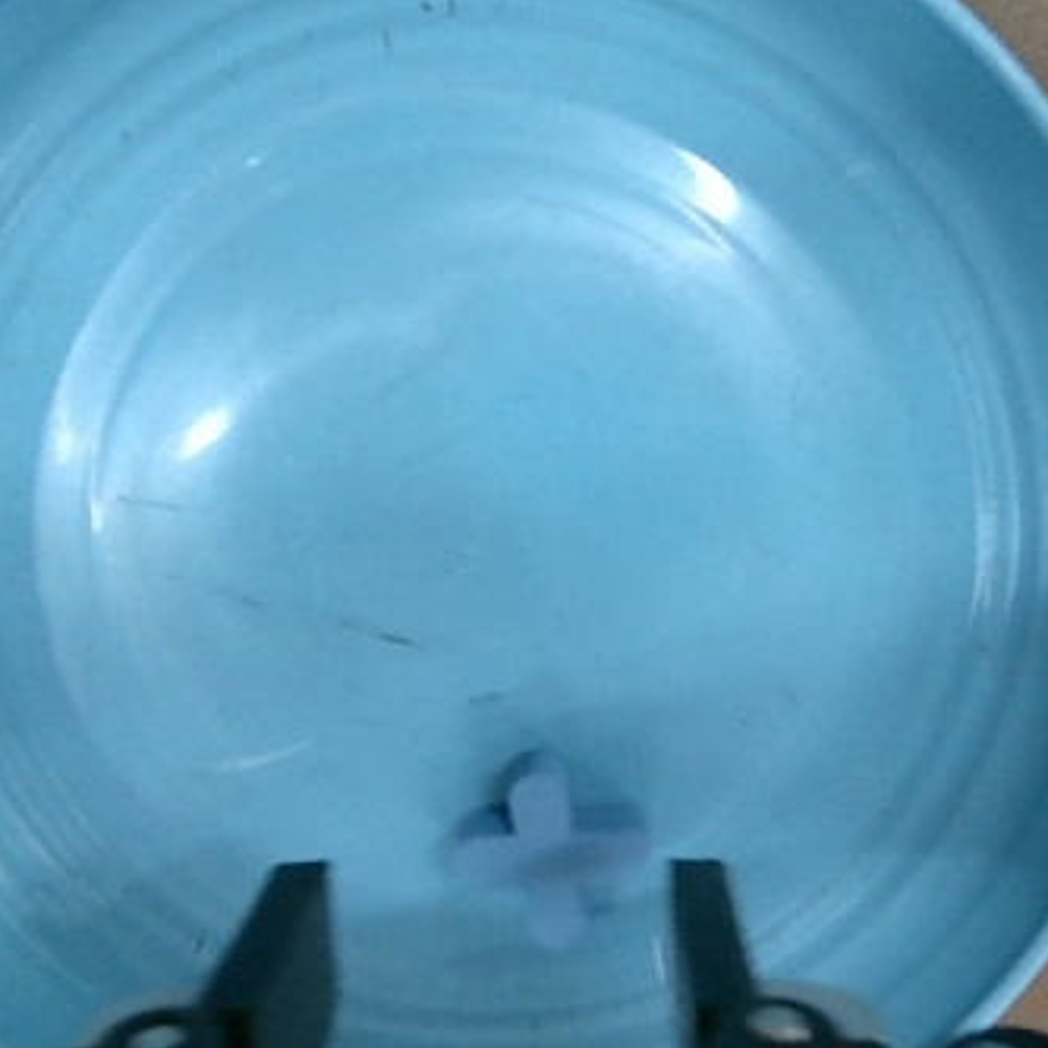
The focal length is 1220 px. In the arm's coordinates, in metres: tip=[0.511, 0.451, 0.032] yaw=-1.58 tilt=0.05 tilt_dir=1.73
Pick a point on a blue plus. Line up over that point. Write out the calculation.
Blue plus: pixel (549, 838)
Where the gripper would land: (513, 847)
Error right in the image ≈ 0.006 m
Error up in the image ≈ 0.002 m
Image right, in the arm's axes = (cos(yaw), sin(yaw)) = (cos(-1.58), sin(-1.58)) = (-0.009, -1.000)
Image up, in the arm's axes = (-sin(yaw), cos(yaw)) = (1.000, -0.009)
Move = error right × image right + error up × image up = 0.006 × (-0.009, -1.000) + 0.002 × (1.000, -0.009) = (0.002, -0.006) m
New position = tip + move = (0.511, 0.451) + (0.002, -0.006) = (0.513, 0.445) m
Length of the move = √(0.002² + (-0.006)²) = 0.006 m
Already lined up (within 0.02 m)? 0.006 < 0.02, so yes
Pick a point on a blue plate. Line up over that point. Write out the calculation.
Blue plate: pixel (479, 284)
Where the gripper would land: (513, 847)
Error right in the image ≈ -0.004 m
Error up in the image ≈ 0.086 m
Image right, in the arm's axes = (cos(yaw), sin(yaw)) = (cos(-1.58), sin(-1.58)) = (-0.009, -1.000)
Image up, in the arm's axes = (-sin(yaw), cos(yaw)) = (1.000, -0.009)
Move = error right × image right + error up × image up = -0.004 × (-0.009, -1.000) + 0.086 × (1.000, -0.009) = (0.086, 0.003) m
New position = tip + move = (0.511, 0.451) + (0.086, 0.003) = (0.597, 0.454) m
Length of the move = √(0.086² + 0.003²) = 0.086 m
Already lined up (within 0.02 m)? 0.086 ≥ 0.02, so no
